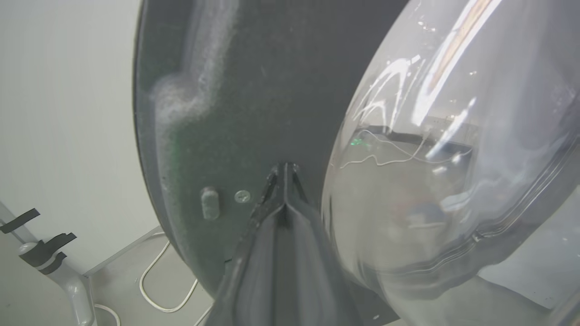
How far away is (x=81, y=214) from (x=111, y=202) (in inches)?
3.10

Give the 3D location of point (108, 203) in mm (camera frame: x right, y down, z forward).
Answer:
(-548, 145, 663)

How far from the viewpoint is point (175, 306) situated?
71.8 cm

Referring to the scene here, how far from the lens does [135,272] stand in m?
0.816

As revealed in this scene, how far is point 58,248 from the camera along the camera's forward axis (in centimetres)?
61.0

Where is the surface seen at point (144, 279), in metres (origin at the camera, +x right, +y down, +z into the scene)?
(-0.526, 0.451, 0.796)

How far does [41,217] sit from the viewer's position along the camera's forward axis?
553 mm

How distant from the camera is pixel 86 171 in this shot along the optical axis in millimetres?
583

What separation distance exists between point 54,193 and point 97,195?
9.6cm

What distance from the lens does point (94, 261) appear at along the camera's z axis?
2.354ft

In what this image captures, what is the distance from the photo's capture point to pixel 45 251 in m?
0.575

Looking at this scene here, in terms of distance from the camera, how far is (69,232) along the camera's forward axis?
2.044 feet

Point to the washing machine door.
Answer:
[253, 91]
